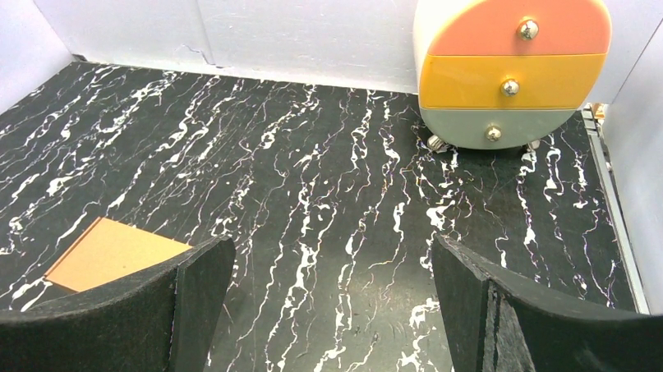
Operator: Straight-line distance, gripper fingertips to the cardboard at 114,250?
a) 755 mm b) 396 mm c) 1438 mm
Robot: b
